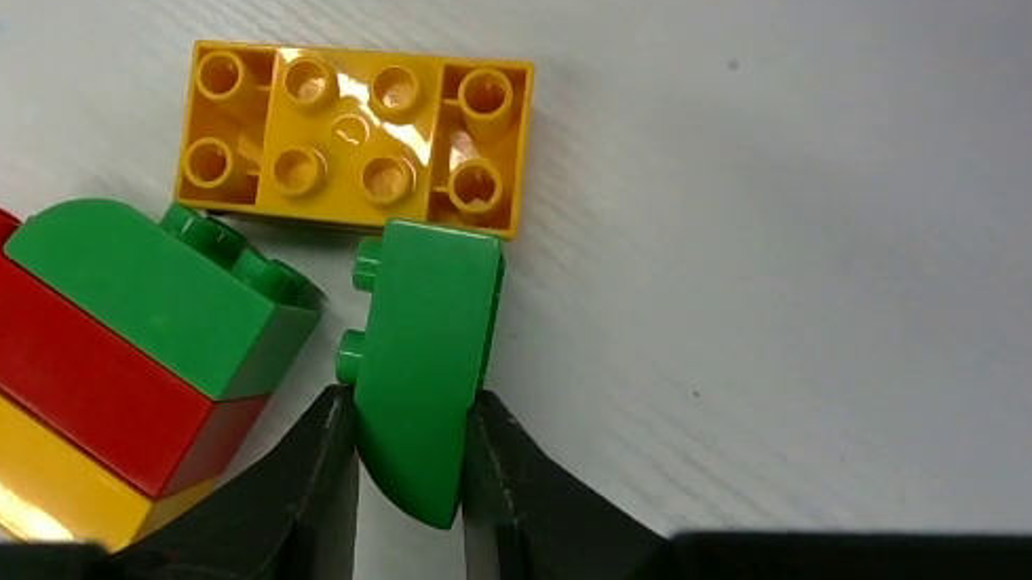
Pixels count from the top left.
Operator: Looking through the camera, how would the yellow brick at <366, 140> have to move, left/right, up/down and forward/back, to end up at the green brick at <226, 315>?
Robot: 0.9 in left, 1.2 in down, 0.4 in back
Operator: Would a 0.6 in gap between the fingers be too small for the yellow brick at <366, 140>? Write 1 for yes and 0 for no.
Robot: 1
